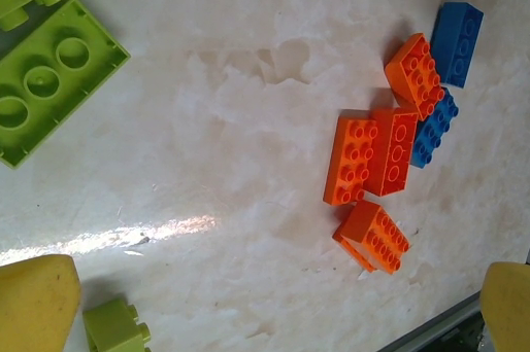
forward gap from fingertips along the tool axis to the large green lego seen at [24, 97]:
0.075 metres
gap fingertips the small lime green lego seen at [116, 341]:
0.134 metres
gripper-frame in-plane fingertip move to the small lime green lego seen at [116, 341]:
left by 0.076 metres and down by 0.097 metres
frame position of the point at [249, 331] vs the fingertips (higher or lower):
lower
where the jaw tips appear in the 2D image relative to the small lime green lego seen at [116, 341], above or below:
above
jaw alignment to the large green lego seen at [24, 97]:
left by 0.099 metres and up by 0.016 metres
